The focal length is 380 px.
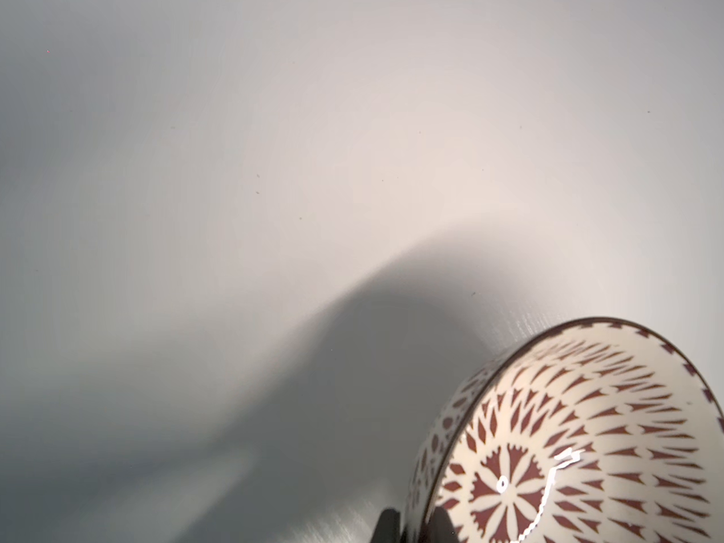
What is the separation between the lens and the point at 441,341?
14.1cm

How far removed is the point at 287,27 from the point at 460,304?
0.356 ft

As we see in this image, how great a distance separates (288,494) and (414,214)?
0.10 m

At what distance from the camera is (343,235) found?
0.14 metres

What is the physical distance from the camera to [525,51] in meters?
0.17

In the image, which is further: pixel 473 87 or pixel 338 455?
pixel 473 87

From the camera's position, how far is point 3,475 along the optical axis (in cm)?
10.3

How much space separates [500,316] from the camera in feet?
0.49

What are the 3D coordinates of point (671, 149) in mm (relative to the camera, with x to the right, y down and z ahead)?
(173, -64, 197)

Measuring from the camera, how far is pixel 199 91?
0.419ft

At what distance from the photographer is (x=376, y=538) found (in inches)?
3.08

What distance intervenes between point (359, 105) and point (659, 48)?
0.623 feet

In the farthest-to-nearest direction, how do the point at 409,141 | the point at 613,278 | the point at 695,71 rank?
1. the point at 695,71
2. the point at 613,278
3. the point at 409,141

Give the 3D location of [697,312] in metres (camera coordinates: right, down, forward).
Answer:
(0.187, 0.021, 0.189)

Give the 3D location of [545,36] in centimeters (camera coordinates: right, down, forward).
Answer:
(8.7, -10.2, 17.6)

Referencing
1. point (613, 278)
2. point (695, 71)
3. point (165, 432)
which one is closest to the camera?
point (165, 432)

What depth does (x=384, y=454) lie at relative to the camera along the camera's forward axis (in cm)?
13.0

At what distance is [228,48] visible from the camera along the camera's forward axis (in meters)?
0.13

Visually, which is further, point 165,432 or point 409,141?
point 409,141

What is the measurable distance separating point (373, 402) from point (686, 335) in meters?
0.18

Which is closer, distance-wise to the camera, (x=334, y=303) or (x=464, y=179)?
(x=334, y=303)

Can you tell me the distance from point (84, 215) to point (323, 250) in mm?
63
